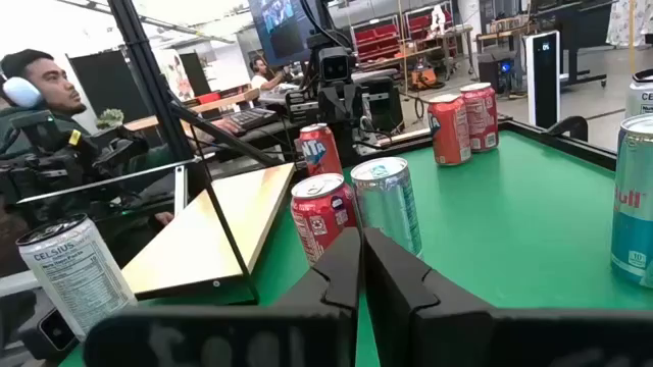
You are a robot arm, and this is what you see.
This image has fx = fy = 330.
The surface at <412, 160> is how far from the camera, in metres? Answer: 0.689 m.
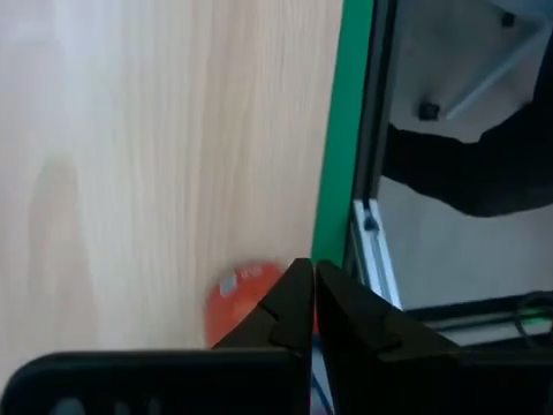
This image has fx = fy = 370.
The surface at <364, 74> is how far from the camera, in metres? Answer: 0.216 m.
